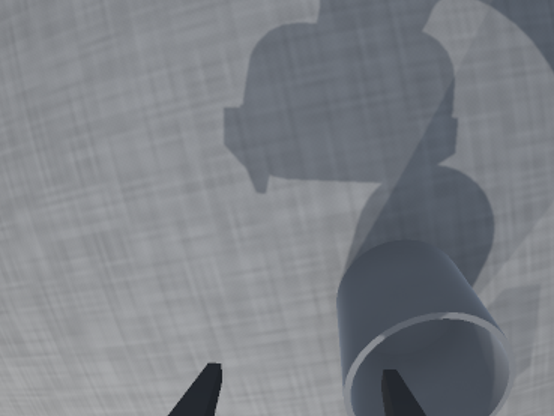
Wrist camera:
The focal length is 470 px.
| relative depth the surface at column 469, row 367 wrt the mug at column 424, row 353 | -42 millimeters |
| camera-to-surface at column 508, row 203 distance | 249 millimeters |
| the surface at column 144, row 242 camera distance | 274 millimeters |
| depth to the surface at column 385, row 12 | 228 millimeters |
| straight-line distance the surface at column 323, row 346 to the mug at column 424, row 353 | 63 millimeters |
